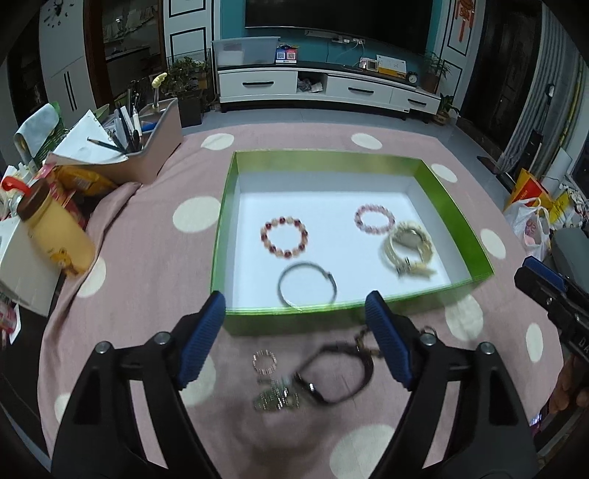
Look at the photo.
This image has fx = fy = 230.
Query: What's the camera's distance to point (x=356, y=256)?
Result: I'd say 26.3 cm.
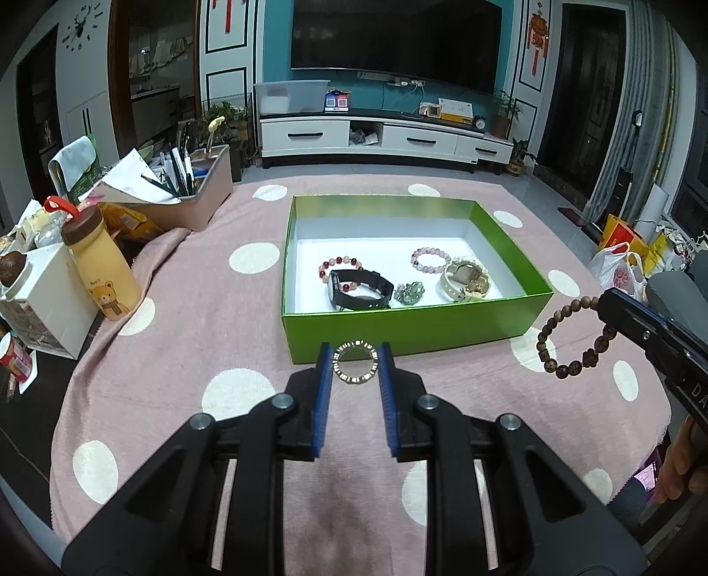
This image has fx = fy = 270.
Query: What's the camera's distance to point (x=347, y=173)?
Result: I'd say 172.0 cm.
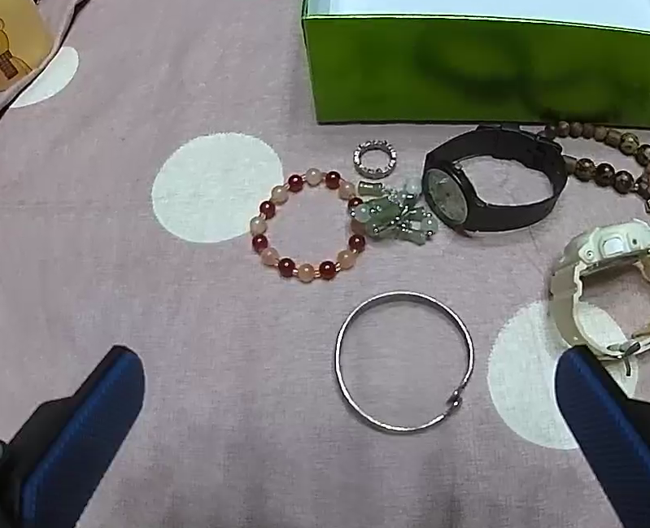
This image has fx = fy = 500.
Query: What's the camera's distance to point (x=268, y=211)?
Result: I'd say 24.2 cm.
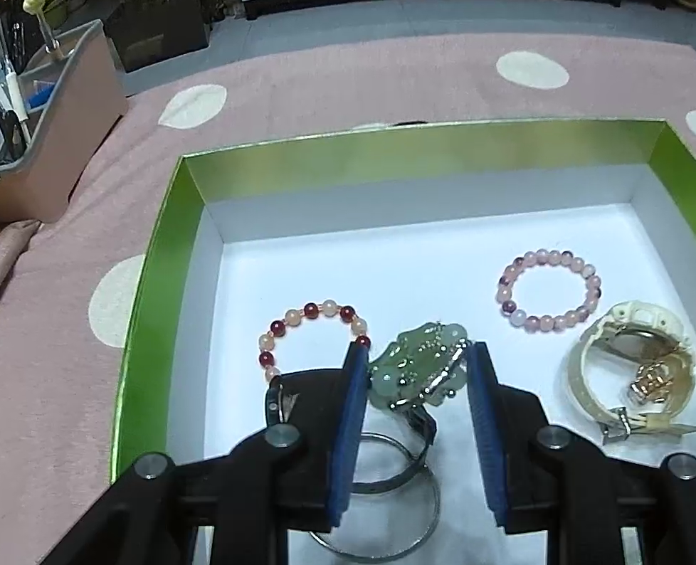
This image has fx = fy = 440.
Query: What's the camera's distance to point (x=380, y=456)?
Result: I'd say 18.6 cm.
